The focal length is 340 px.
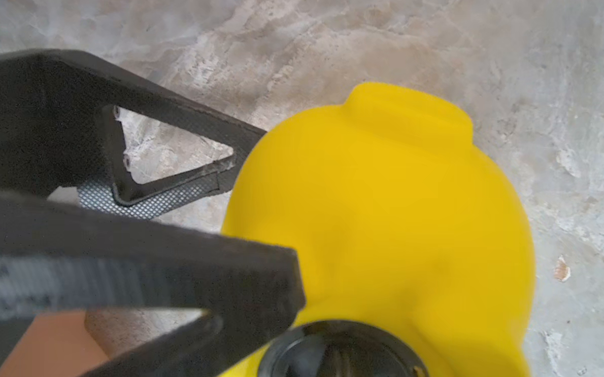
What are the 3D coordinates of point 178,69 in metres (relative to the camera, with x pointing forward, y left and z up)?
(0.187, 0.064, 0.060)

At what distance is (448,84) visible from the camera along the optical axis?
157 mm

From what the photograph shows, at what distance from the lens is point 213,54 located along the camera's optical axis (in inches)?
7.11

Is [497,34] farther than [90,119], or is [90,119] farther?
[497,34]

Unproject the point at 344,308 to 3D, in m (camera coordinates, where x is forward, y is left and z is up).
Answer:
(0.085, -0.011, -0.027)

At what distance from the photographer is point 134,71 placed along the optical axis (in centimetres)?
19.3

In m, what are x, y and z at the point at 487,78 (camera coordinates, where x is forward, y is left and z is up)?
(0.153, -0.090, 0.049)

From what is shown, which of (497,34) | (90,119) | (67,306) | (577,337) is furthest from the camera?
(577,337)

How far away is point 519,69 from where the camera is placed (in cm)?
14.9

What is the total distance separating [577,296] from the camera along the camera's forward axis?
164 millimetres

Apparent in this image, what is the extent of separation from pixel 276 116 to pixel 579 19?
15.2 centimetres

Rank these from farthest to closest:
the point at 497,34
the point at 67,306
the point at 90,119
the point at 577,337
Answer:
the point at 577,337 → the point at 497,34 → the point at 90,119 → the point at 67,306

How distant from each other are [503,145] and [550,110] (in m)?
0.026

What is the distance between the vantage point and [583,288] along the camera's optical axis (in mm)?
163

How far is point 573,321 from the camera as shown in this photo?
16.7 centimetres

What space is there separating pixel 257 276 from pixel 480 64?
146 millimetres

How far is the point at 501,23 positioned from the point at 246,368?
0.168m

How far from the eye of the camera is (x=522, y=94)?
15.1 cm

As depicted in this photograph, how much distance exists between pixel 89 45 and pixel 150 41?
36mm

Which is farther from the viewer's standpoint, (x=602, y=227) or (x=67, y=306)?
(x=602, y=227)

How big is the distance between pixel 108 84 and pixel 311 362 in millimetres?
104

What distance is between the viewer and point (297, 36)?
0.554 ft
